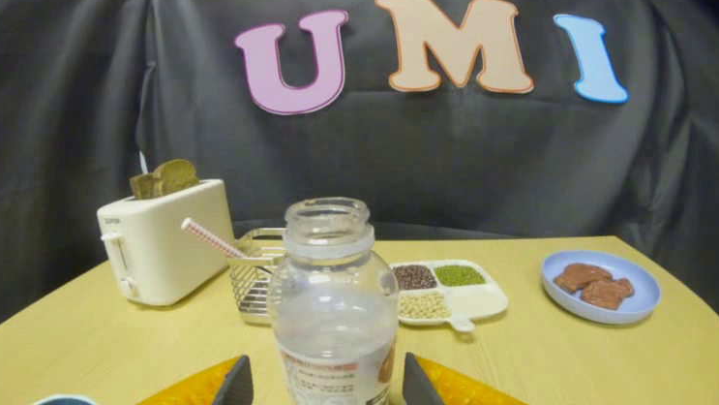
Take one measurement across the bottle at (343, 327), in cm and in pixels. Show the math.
Real size ≈ 5.4 cm
Opposite edges: (272, 327), (398, 327)
Size in pixels = 398 - 272 = 126 px
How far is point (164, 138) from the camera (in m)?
0.855
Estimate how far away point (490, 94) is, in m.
0.565
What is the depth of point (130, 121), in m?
0.768
